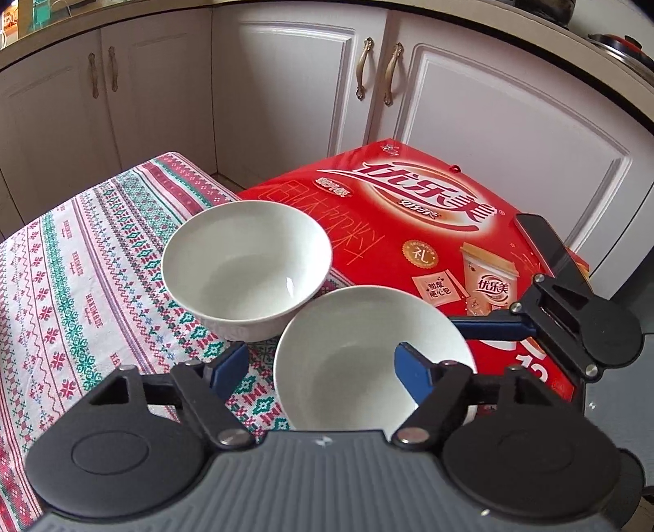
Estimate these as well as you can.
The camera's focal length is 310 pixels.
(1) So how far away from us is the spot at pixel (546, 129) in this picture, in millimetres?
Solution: 380 mm from the camera.
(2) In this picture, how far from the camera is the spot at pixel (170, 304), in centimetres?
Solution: That's 22 cm.
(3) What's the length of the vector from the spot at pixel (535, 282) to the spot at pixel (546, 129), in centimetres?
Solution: About 43 cm apart.
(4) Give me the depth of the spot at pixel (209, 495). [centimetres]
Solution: Roughly 4 cm.
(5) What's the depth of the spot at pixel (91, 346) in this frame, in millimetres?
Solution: Somewhere near 179 mm.
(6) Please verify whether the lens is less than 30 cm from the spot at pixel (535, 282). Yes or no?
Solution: yes
